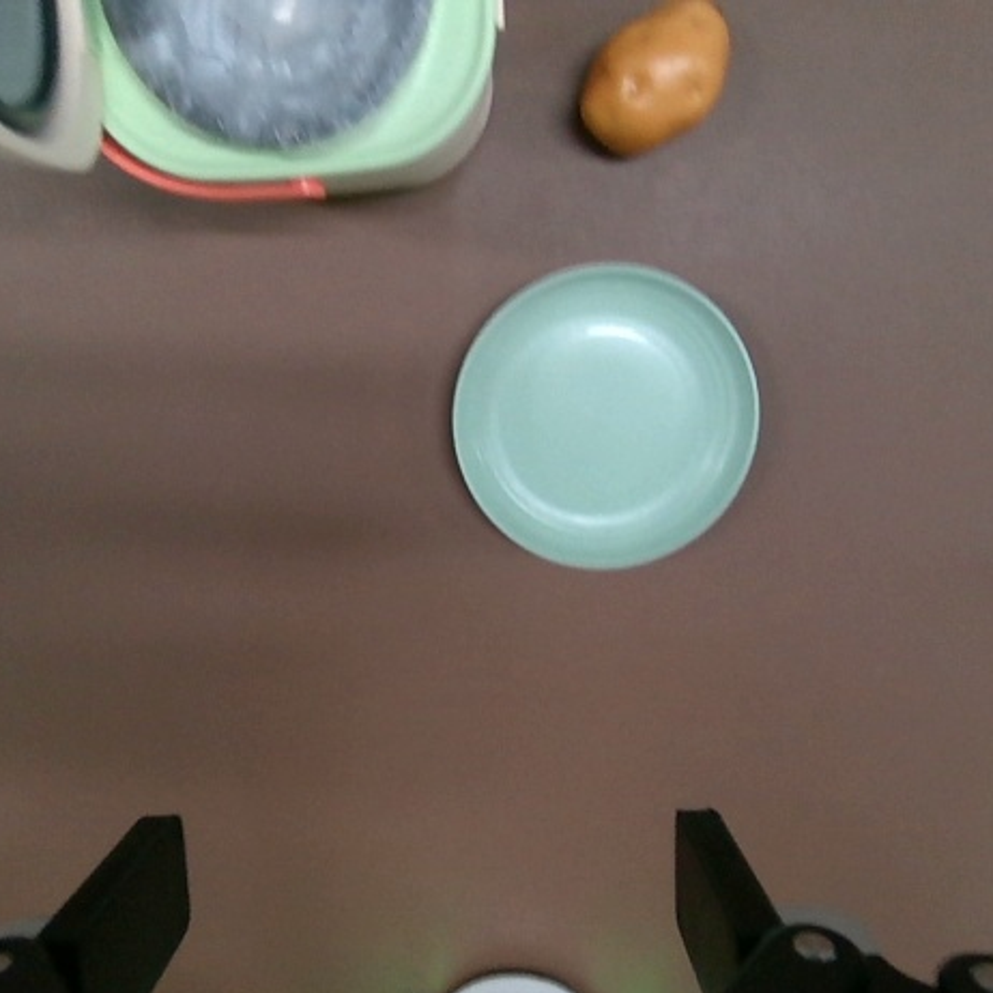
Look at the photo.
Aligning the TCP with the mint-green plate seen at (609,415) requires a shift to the right.
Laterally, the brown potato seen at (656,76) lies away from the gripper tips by 0.100 metres right.
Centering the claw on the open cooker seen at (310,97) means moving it 0.069 metres left and 0.206 metres up.
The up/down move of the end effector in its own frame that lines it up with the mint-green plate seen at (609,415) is 0.069 metres up.
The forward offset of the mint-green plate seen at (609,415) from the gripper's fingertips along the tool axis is 0.415 metres.
